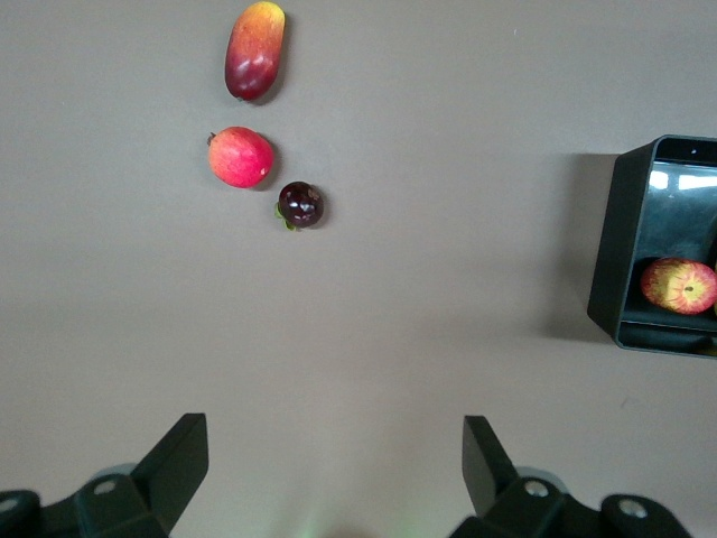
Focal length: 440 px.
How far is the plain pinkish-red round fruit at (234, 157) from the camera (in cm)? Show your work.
True size ~ 7.9 cm
Edges: (208, 157), (272, 157)
Apparent size = 272 - 208 = 64 px
Depth = focal length * true size / apparent size = 440 * 7.9 / 64 = 54.3 cm
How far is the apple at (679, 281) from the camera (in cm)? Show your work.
True size ~ 6.4 cm
Edges: (673, 310), (685, 259)
Apparent size = sqrt((685 - 673)**2 + (310 - 259)**2) = 52 px
Depth = focal length * true size / apparent size = 440 * 6.4 / 52 = 54.2 cm
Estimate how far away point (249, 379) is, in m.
0.659
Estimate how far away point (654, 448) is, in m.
0.622
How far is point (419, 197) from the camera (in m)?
0.589
